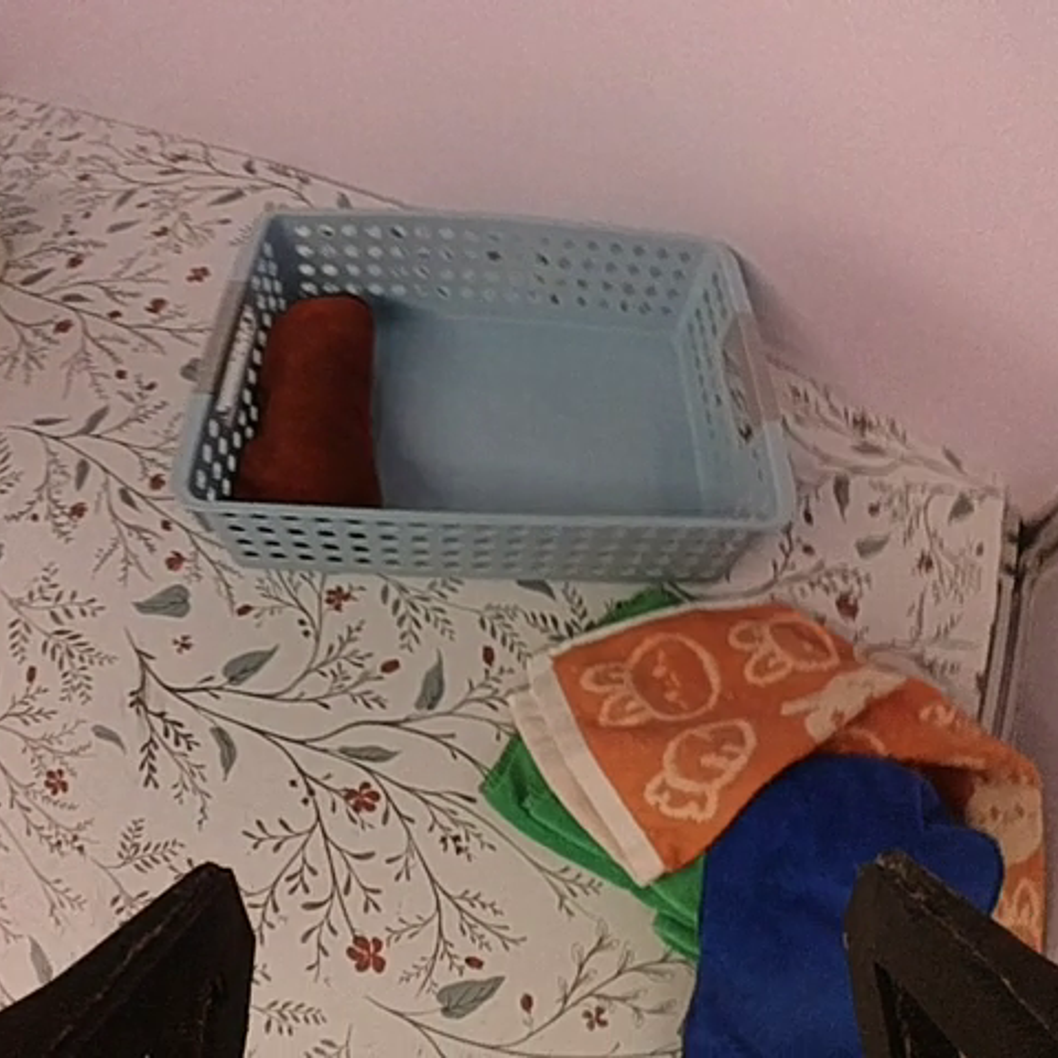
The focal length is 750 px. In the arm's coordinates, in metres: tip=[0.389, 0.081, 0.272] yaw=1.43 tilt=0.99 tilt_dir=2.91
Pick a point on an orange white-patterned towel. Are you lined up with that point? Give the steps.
Orange white-patterned towel: pixel (660, 717)
Where the gripper would land if it went straight down: (475, 925)
Offset right in the image ~ 0.084 m
Offset up in the image ~ 0.095 m
Image right, in the arm's axes = (cos(yaw), sin(yaw)) = (cos(1.43), sin(1.43)) = (0.140, 0.990)
Image up, in the arm's axes = (-sin(yaw), cos(yaw)) = (-0.990, 0.140)
Move = offset right * image right + offset up * image up = 0.084 * (0.140, 0.990) + 0.095 * (-0.990, 0.140) = (-0.082, 0.096) m
Goal = tip + move = (0.389, 0.081) + (-0.082, 0.096) = (0.307, 0.177) m
Distance to move = sqrt((-0.082)**2 + 0.096**2) = 0.126 m
Lined up (within 0.02 m)? 0.126 >= 0.02, so no
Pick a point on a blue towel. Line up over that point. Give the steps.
Blue towel: pixel (772, 997)
Where the gripper would land if it went straight down: (475, 925)
Offset right in the image ~ 0.124 m
Offset up in the image ~ -0.040 m
Image right, in the arm's axes = (cos(yaw), sin(yaw)) = (cos(1.43), sin(1.43)) = (0.140, 0.990)
Image up, in the arm's axes = (-sin(yaw), cos(yaw)) = (-0.990, 0.140)
Move = offset right * image right + offset up * image up = 0.124 * (0.140, 0.990) + (-0.040) * (-0.990, 0.140) = (0.057, 0.117) m
Goal = tip + move = (0.389, 0.081) + (0.057, 0.117) = (0.446, 0.198) m
Distance to move = sqrt(0.057**2 + 0.117**2) = 0.130 m
Lined up before moving (within 0.02 m)? 0.130 >= 0.02, so no
